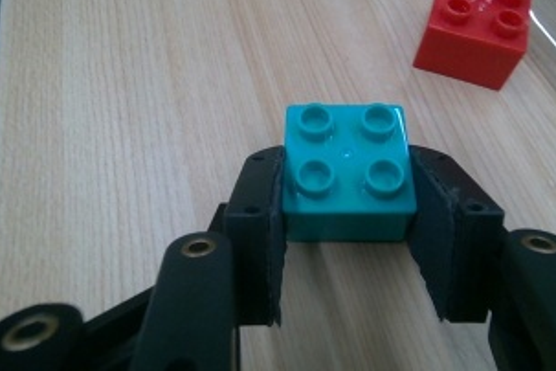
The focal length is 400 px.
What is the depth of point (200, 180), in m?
0.117
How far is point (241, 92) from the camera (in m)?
0.133
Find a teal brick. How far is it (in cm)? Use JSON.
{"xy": [347, 195], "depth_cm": 8.7}
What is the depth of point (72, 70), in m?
0.136
